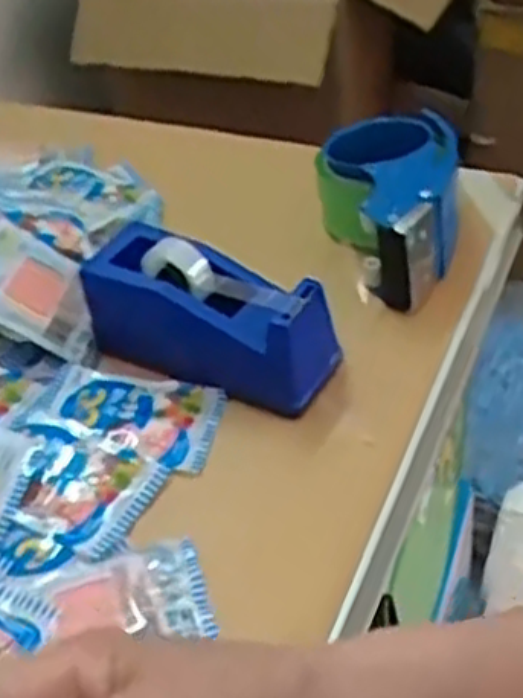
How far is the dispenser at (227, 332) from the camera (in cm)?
57.5
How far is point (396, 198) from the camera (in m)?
0.614
